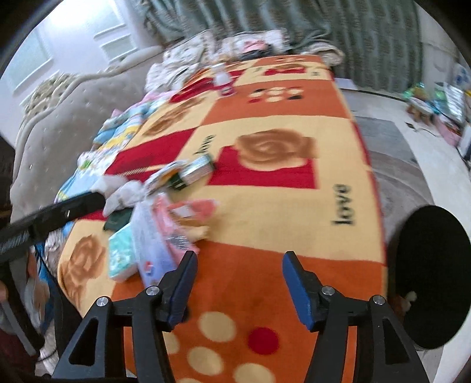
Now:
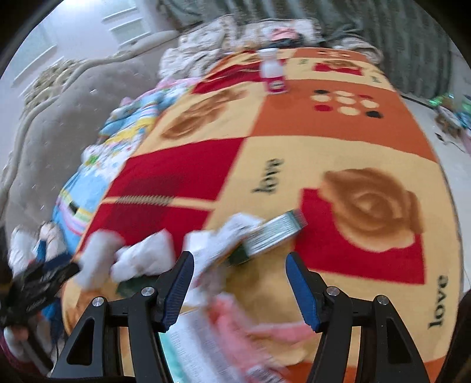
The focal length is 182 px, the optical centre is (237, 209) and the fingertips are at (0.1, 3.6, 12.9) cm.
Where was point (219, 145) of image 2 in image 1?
[179, 134]
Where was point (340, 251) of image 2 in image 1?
[239, 173]
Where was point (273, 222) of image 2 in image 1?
[196, 160]
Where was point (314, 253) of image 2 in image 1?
[220, 176]
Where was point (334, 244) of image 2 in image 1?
[235, 170]
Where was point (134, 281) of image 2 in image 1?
[117, 214]
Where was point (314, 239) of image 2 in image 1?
[223, 170]
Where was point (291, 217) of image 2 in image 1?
[206, 156]
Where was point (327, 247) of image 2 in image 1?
[230, 172]
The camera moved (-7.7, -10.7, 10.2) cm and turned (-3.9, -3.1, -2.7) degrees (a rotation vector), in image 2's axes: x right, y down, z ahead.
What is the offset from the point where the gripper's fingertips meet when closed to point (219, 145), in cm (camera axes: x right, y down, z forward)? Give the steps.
Same point in image 1: (179, 134)
Lens distortion: too large to triangulate
Estimated depth ≈ 28.6 cm
Right of the camera ≈ -3.0 cm
Down from the camera ≈ -10.6 cm
From the fingertips = (right, down, depth) - fingertips = (-3.0, -10.6, 28.6) - (0.1, 3.6, 12.9) = (-3.1, -14.2, 15.7) cm
Would closing now pinch that exact spot? no
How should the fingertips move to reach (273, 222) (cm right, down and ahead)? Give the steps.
Same point in image 1: (196, 160)
Lens distortion: small
With the camera's turn undone = (196, 160) rotated by (3.9, 3.1, 2.7) degrees = (208, 145)
Disparity in y = 145 - 222 = -77 px
Pixels from centre = 145 - 209 = -64 px
Depth = (focal length · move down - pixels from centre · move ahead) / disparity = (182 · (-10.7) - (-64) · 10.2) / (-77) = (-1947.4 - (-652.8)) / (-77) = -1294.6 / (-77) = 16.8 cm
Right of the camera = (x - centre x) · depth / focal length = (273 - 237) · 16.8 / 182 = 3.3 cm
Down from the camera = (y - centre y) · depth / focal length = (222 - 209) · 16.8 / 182 = 1.2 cm
From the fingertips = (right, down, depth) - fingertips = (3.3, 1.2, 16.8) - (0.1, 3.6, 12.9) = (3.2, -2.4, 3.9) cm
Would closing now pinch that exact spot? no
